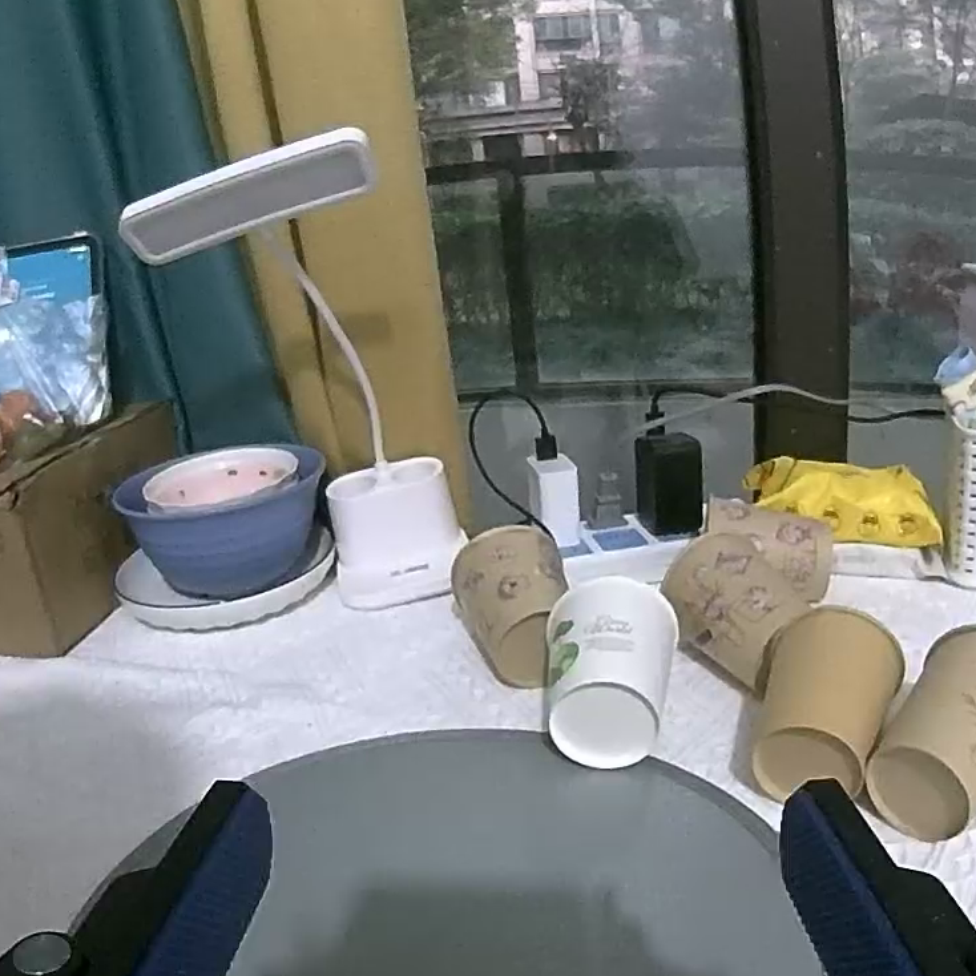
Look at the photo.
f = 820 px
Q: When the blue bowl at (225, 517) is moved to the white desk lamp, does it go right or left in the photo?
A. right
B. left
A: A. right
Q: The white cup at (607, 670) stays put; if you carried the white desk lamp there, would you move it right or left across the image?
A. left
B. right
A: B. right
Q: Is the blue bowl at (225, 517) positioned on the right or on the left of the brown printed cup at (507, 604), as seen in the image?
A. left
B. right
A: A. left
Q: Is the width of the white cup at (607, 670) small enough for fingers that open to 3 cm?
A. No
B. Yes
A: A. No
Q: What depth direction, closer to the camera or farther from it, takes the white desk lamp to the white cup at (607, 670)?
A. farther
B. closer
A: B. closer
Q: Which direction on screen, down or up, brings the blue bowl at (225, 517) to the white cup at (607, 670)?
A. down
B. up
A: A. down
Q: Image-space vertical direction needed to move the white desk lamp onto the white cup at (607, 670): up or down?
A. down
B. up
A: A. down
